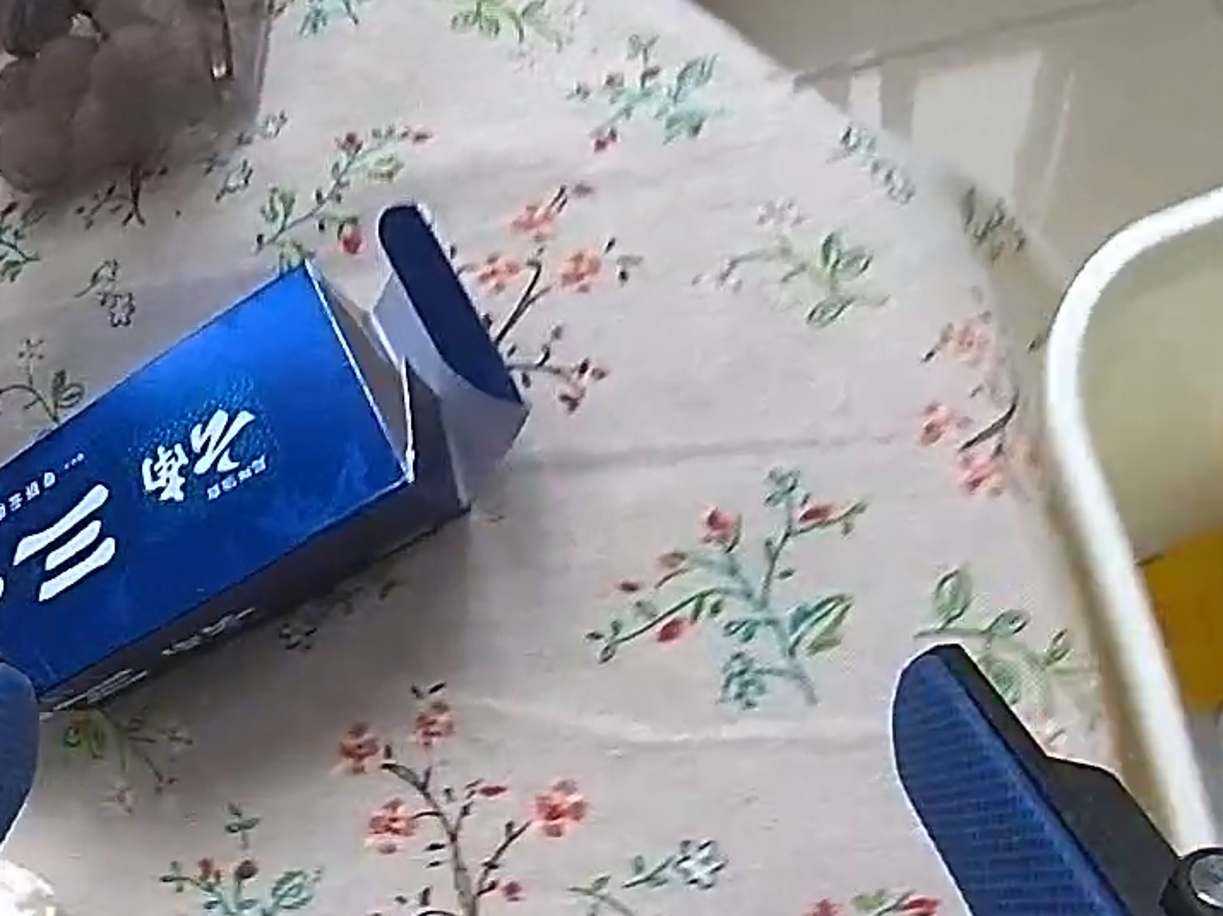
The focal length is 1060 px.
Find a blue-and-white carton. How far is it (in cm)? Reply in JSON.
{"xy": [304, 430], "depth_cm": 20.0}
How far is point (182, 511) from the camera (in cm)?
20.2
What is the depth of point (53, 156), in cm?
29.1
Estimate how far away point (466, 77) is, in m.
0.278
